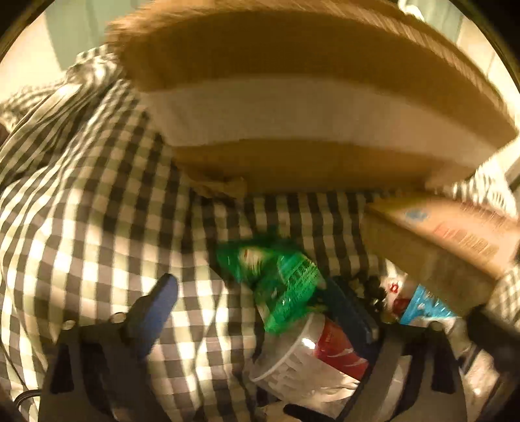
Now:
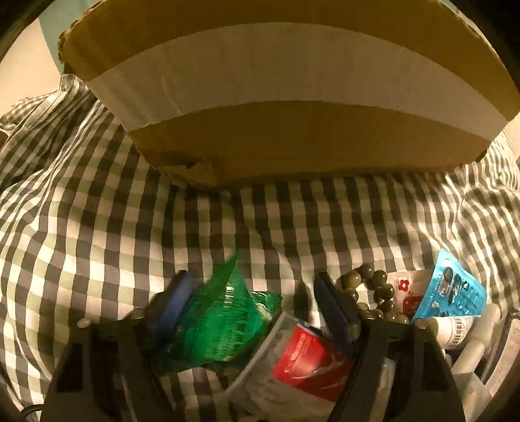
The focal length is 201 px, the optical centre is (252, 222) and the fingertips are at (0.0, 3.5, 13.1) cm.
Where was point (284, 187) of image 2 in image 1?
[294, 198]
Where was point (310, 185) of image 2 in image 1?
[317, 198]
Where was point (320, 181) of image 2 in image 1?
[325, 195]
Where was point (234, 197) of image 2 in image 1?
[247, 205]
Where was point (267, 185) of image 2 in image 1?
[278, 196]
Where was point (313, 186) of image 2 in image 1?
[319, 199]
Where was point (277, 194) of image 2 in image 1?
[288, 205]
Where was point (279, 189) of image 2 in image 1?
[289, 200]
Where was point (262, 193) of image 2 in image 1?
[274, 204]
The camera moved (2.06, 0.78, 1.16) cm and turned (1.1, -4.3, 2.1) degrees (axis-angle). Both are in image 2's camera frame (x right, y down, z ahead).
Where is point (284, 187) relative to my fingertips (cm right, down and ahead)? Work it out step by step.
In image 1: (294, 198)
Lens distortion: small
Corrected for the turn = (294, 198) rotated by (-1.1, 4.3, -2.1) degrees = (309, 200)
Parallax in x = 309 − 284 = 25 px
Pixels from centre = 309 − 252 = 57 px
Depth = (focal length × move right − pixels from centre × move ahead) / parallax = (201 × 2.06 − 57 × 1.16) / 25 = (414.06 − 66.12) / 25 = 347.94 / 25 = 13.9 cm
Right of the camera = (x − centre x) × depth / focal length = (284 − 252) × 13.9 / 201 = 2.2 cm
Down from the camera = (y − centre y) × depth / focal length = (187 − 222) × 13.9 / 201 = -2.4 cm
From the fingertips = (right, down, depth) − fingertips = (2.2, -2.4, 13.9) − (0.0, 3.5, 13.1) = (2.2, -5.9, 0.8) cm
Between the fingers? no
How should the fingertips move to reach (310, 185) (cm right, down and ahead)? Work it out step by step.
In image 1: (317, 198)
Lens distortion: small
Corrected for the turn = (317, 198) rotated by (-1.1, 4.3, -2.1) degrees = (333, 199)
Parallax in x = 333 − 310 = 23 px
Pixels from centre = 333 − 252 = 81 px
Depth = (focal length × move right − pixels from centre × move ahead) / parallax = (201 × 2.06 − 81 × 1.16) / 23 = (414.06 − 93.96) / 23 = 320.1 / 23 = 13.9 cm
Right of the camera ≈ 4.2 cm
Down from the camera ≈ -2.7 cm
From the fingertips = (right, down, depth) − fingertips = (4.2, -2.7, 13.9) − (0.0, 3.5, 13.1) = (4.2, -6.2, 0.8) cm
Between the fingers? no
